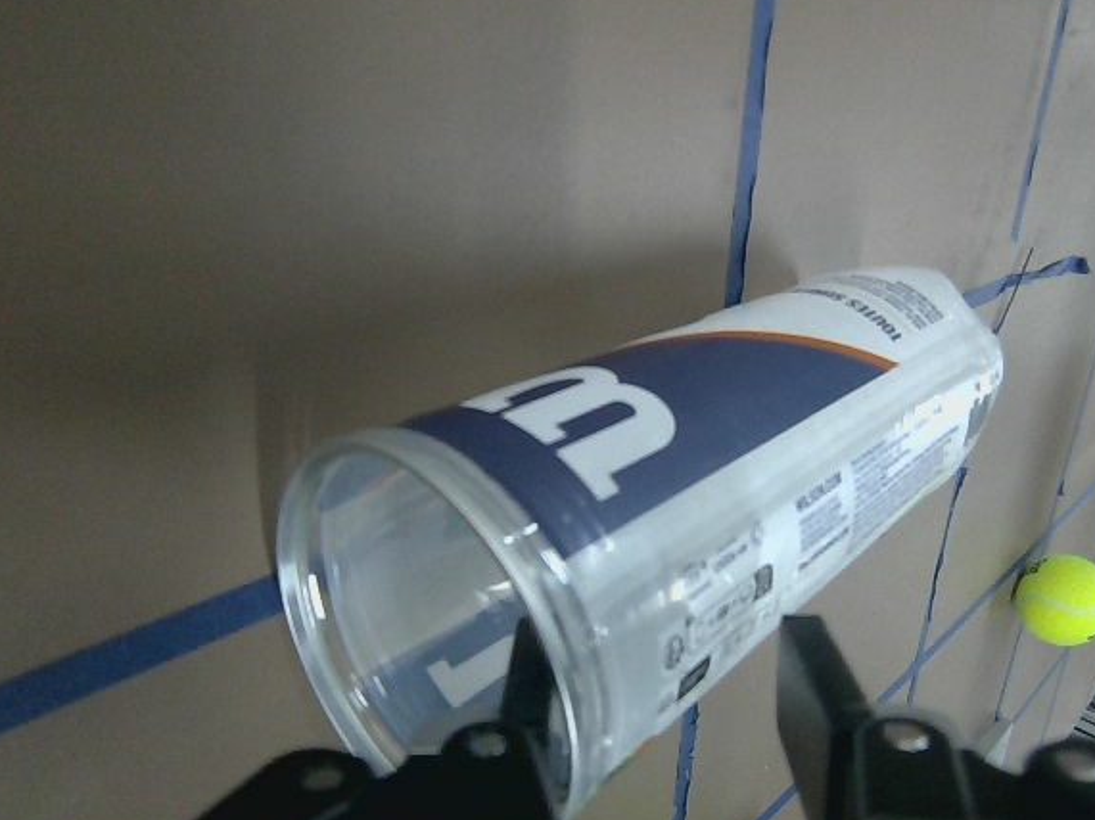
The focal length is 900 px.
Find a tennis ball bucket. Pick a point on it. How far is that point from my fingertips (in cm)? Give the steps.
Where the fingertips would meet: at (676, 660), depth ≈ 15.9 cm
Tennis ball bucket: at (649, 499), depth ≈ 15.3 cm
Forward = object depth − fingertip depth = 15.3 − 15.9 = -0.6 cm
Right of the fingertips ≈ -0.5 cm
Down from the fingertips ≈ -2.9 cm
Total distance = √(forward² + right² + down²) = √((-0.6)² + (-0.5)² + (-2.9)²) = 3.0 cm
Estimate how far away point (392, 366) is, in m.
0.191
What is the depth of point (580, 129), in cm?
20.9
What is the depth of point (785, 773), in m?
0.444
